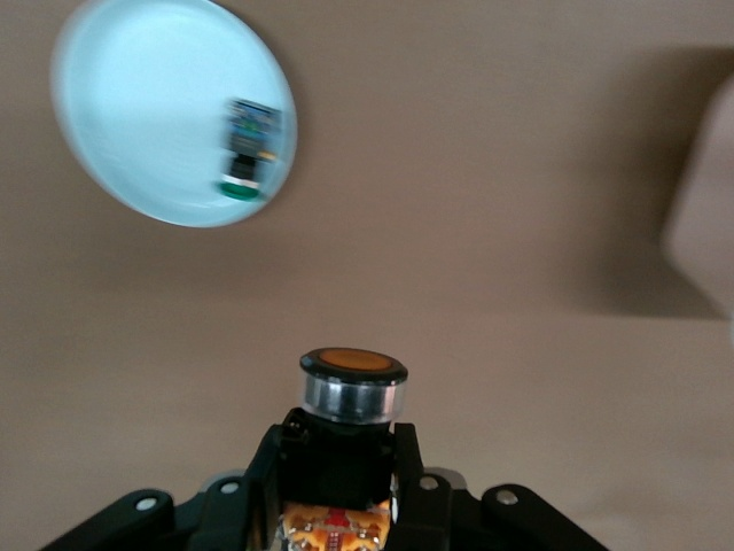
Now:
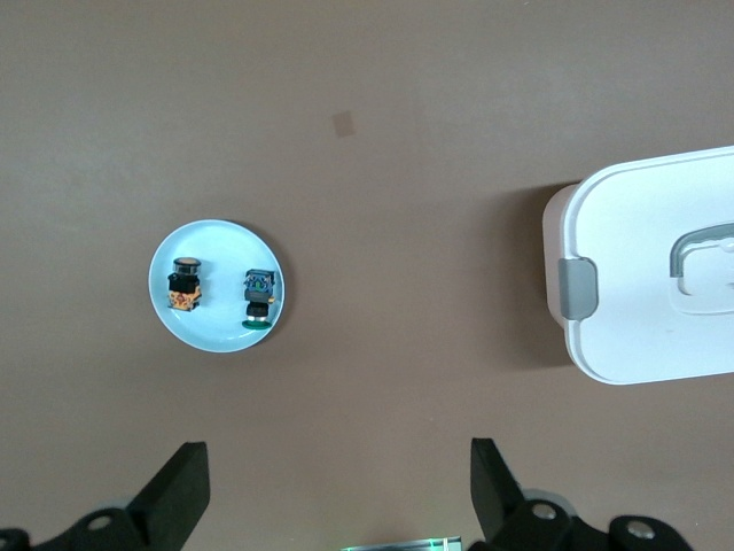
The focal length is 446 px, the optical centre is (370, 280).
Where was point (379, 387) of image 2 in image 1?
[403, 308]
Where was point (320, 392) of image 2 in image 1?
[320, 302]
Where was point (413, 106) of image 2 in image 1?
out of view
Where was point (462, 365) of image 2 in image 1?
[523, 297]
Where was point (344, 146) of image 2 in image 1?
out of view
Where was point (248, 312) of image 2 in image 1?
[232, 171]
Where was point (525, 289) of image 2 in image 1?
[644, 209]
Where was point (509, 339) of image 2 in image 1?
[596, 273]
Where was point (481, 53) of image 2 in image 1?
out of view
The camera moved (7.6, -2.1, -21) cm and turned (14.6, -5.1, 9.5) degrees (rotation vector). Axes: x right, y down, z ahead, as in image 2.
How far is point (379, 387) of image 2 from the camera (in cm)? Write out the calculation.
Same point in image 1: (403, 308)
Lens distortion: small
With the camera's turn undone = (403, 308) rotated by (-14.6, 5.1, -9.5) degrees = (460, 417)
Disparity in x = 460 - 379 = 81 px
Pixels from centre = 460 - 370 = 90 px
Depth = (focal length * move right - pixels from centre * move ahead) / disparity = (446 * 7.6 - 90 * (-21)) / 81 = (3389.6 - (-1890)) / 81 = 5279.6 / 81 = 65.2 cm
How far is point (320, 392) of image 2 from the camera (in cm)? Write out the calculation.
Same point in image 1: (320, 302)
Lens distortion: small
With the camera's turn undone = (320, 302) rotated by (-14.6, 5.1, -9.5) degrees = (373, 424)
Disparity in x = 373 - 320 = 53 px
Pixels from centre = 373 - 370 = 3 px
Depth = (focal length * move right - pixels from centre * move ahead) / disparity = (446 * 7.6 - 3 * (-21)) / 53 = (3389.6 - (-63)) / 53 = 3452.6 / 53 = 65.1 cm
